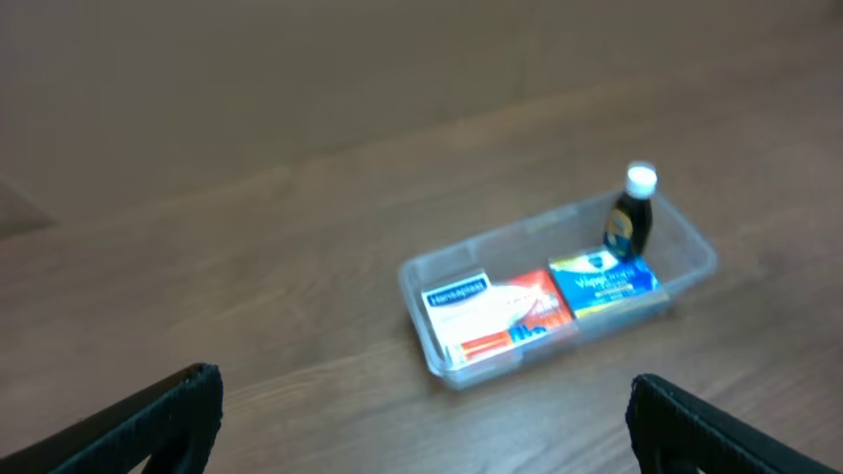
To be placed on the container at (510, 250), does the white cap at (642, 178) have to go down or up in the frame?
down

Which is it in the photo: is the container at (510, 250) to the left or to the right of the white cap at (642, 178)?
left

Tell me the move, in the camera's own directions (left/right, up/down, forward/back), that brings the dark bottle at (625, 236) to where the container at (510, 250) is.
left: 13.0 cm / down: 1.8 cm / forward: 2.4 cm

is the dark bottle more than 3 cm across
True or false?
true

